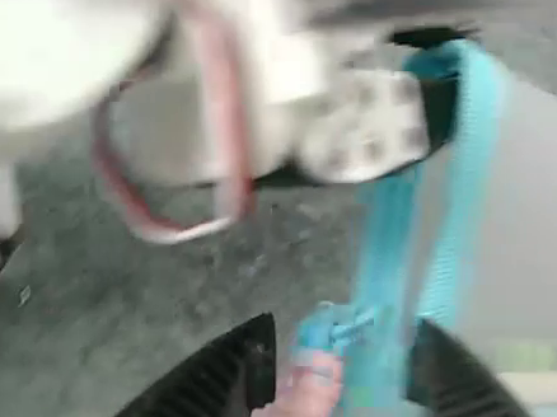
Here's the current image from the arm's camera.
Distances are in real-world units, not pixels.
A straight line from point (553, 48) to point (74, 360) would be 25.7 centimeters long.
Point (324, 206) lies at roughly 24.7 centimeters from the camera.
Looking through the camera, point (74, 360) is about 22.5 centimeters away.
In this photo, of point (553, 48) and point (8, 235), the one closer to the camera is point (8, 235).
Measured point to point, point (351, 276) and point (46, 158) are 13.2 centimeters apart.
In this image, the depth of point (190, 209) is roughly 24.1 centimeters.
The actual distance between point (324, 206) and point (190, 209) is close to 5.7 centimeters.
